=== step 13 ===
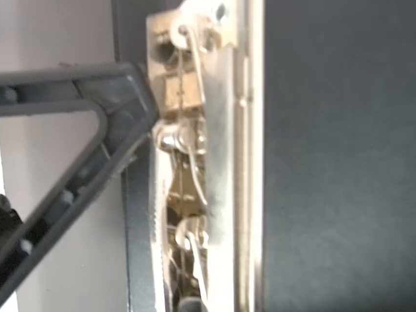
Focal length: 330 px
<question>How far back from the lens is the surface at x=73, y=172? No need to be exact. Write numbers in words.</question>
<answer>Eight centimetres</answer>
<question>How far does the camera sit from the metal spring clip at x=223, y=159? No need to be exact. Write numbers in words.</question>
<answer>Eight centimetres</answer>
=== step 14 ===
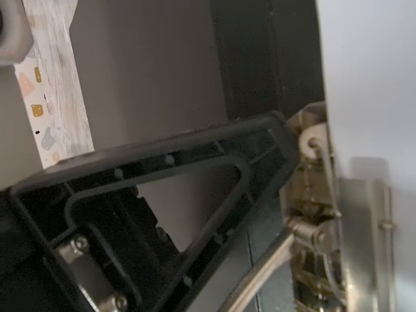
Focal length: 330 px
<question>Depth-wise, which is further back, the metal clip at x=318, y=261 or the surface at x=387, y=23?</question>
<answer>The metal clip at x=318, y=261</answer>
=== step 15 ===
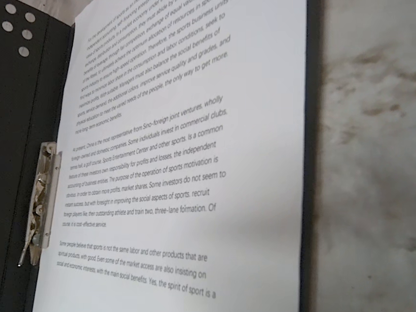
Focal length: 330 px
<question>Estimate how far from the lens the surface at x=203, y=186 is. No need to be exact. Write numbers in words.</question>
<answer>Fourteen centimetres</answer>
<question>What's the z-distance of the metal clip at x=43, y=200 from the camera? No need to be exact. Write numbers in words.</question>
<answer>Twenty-five centimetres</answer>
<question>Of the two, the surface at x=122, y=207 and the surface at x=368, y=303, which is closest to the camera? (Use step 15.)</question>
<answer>The surface at x=368, y=303</answer>
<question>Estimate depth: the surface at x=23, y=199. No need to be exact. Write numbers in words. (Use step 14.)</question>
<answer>Nine centimetres</answer>
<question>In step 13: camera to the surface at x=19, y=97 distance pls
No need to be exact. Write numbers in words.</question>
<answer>Seven centimetres</answer>
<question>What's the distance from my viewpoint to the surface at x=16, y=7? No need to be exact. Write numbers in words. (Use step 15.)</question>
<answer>Twenty-six centimetres</answer>
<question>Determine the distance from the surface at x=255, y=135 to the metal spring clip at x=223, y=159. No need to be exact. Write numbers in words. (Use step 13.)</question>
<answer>One centimetre</answer>
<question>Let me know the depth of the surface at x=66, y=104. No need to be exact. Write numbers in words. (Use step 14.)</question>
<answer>Thirty-nine centimetres</answer>
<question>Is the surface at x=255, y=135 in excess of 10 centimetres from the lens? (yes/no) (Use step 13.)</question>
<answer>No</answer>
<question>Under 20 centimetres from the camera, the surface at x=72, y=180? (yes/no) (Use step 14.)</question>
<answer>Yes</answer>
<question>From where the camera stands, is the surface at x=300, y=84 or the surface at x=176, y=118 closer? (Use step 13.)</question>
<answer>The surface at x=300, y=84</answer>
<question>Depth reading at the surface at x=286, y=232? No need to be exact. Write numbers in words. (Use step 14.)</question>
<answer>Ten centimetres</answer>
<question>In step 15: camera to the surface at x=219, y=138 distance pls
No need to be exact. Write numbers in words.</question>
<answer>Fourteen centimetres</answer>
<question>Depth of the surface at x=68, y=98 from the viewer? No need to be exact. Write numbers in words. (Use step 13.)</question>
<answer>Eight centimetres</answer>
